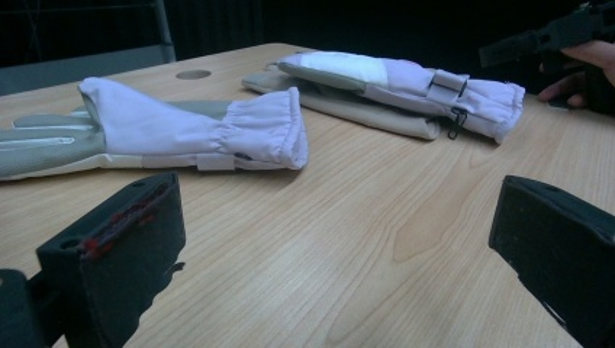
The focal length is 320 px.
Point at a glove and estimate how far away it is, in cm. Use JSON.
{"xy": [480, 103], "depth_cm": 27.7}
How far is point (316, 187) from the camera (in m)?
0.225
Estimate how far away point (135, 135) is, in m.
0.226
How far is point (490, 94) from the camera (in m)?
0.285
